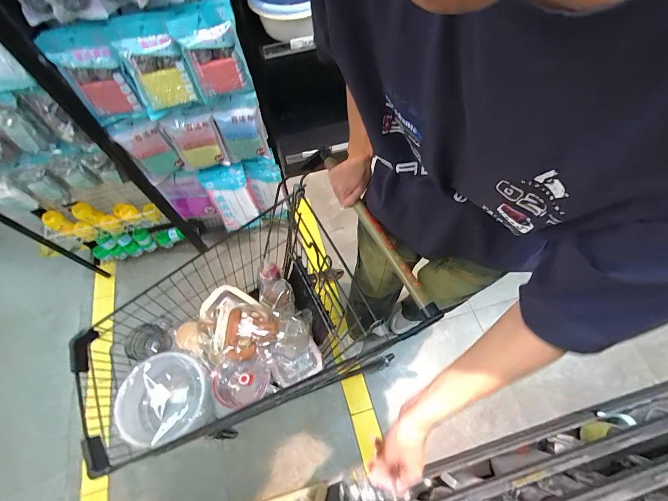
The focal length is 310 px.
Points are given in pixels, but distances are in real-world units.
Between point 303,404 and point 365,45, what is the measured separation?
4.369ft

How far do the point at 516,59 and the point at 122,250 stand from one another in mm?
1829

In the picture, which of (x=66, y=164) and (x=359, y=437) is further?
(x=359, y=437)

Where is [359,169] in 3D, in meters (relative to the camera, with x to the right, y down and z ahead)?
(0.053, -0.170, 0.643)

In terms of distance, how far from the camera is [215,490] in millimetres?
1267

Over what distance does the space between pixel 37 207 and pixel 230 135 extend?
2.573 ft

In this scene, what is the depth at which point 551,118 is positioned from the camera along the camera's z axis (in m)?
0.230

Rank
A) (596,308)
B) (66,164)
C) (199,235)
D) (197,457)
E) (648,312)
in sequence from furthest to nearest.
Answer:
(199,235), (197,457), (66,164), (596,308), (648,312)

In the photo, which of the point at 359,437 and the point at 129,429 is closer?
the point at 129,429

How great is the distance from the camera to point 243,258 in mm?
890

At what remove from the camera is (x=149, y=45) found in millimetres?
792

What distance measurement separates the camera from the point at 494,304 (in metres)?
1.491

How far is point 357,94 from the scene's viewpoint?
384mm

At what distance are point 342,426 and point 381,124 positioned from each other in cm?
129.4

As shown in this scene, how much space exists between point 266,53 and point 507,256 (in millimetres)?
1248

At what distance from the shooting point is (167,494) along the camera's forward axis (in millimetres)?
1158

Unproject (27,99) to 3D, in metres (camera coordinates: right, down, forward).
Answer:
(-0.855, -0.420, 0.852)

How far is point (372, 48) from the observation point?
312mm

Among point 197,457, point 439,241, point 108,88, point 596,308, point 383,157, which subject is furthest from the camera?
point 197,457

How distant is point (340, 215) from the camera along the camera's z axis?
5.747 feet

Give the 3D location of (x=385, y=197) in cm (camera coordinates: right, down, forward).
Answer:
(9.8, -10.0, 58.4)

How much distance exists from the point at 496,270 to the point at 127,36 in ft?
3.405

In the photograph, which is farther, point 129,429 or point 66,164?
point 66,164
